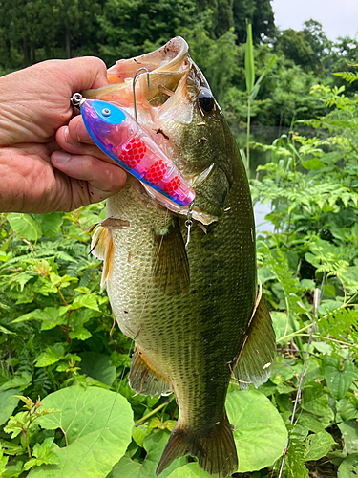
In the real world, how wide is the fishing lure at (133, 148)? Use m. ~0.03 metres.
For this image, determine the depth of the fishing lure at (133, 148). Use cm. ~28 centimetres.
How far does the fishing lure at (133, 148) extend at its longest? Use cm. ~11 centimetres.
